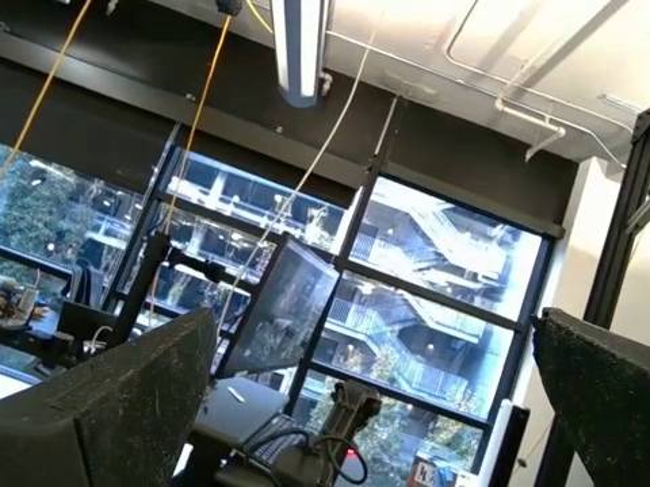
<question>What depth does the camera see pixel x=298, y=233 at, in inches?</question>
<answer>approximately 136.9 in</answer>
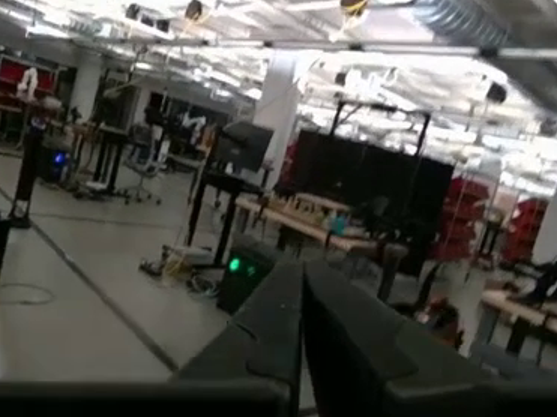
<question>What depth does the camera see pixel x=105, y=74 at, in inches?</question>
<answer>approximately 215.7 in</answer>
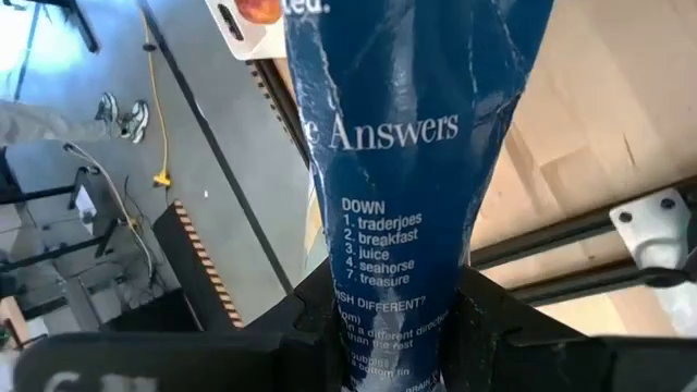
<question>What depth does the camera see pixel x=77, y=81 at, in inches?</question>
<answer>approximately 103.8 in</answer>
